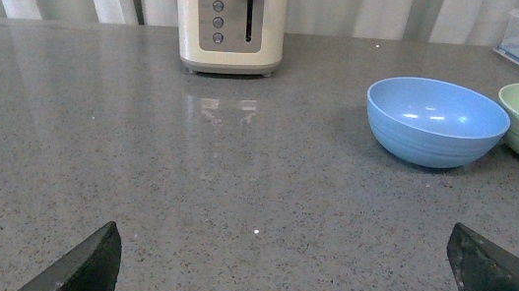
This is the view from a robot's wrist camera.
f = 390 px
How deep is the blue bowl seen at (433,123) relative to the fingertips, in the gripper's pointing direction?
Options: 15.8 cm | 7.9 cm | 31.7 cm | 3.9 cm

31.7 cm

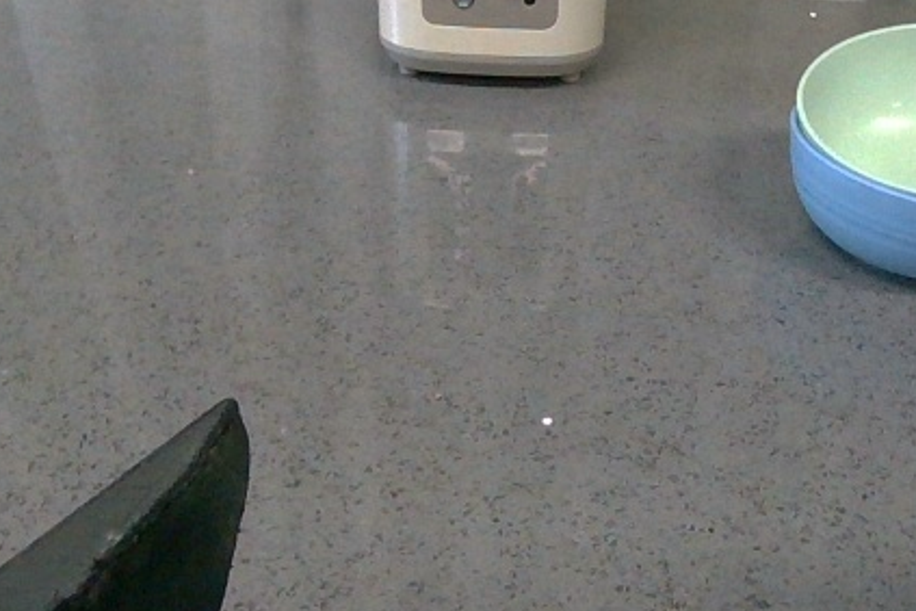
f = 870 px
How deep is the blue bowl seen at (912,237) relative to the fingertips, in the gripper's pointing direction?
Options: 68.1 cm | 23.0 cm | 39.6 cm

23.0 cm

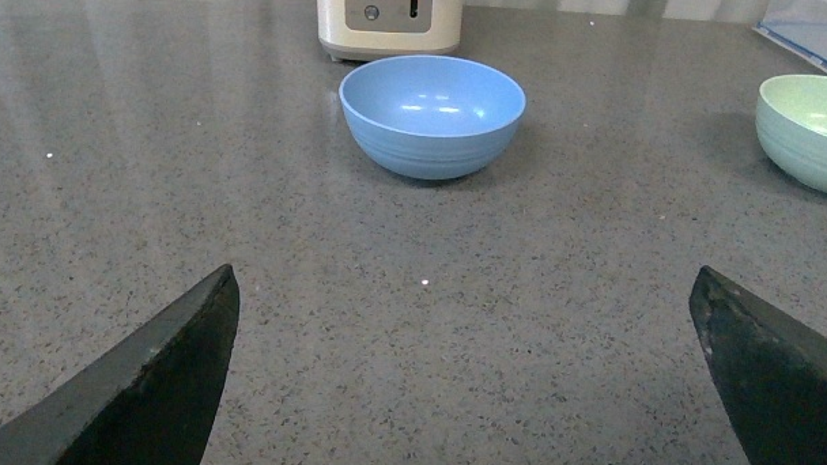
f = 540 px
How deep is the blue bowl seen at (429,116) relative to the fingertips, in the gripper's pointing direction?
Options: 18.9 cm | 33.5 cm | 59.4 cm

33.5 cm

